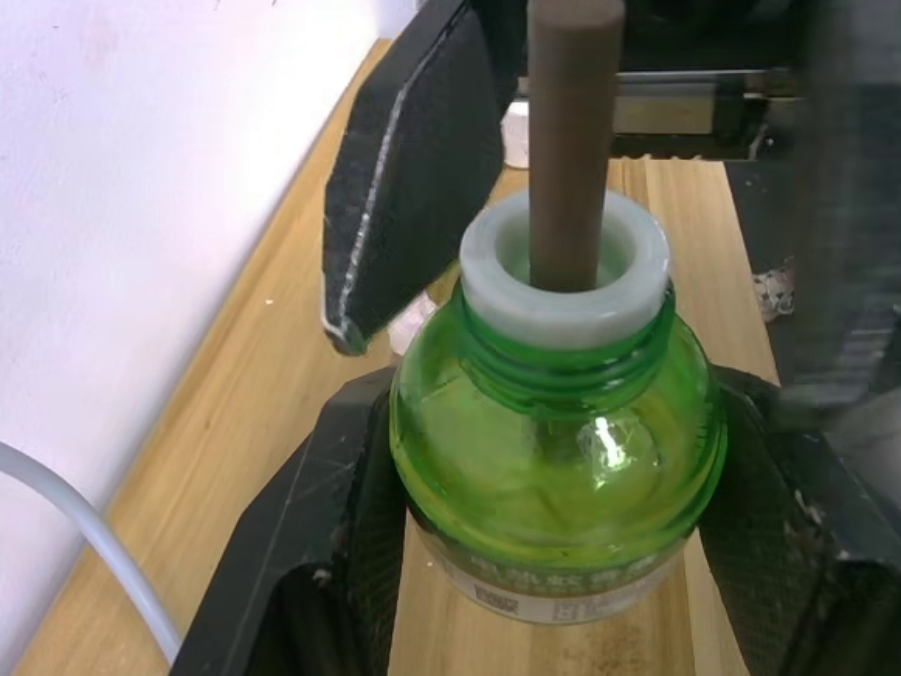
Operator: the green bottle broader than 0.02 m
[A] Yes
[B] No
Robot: A
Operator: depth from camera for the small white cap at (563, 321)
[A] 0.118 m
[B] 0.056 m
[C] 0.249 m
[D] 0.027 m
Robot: B
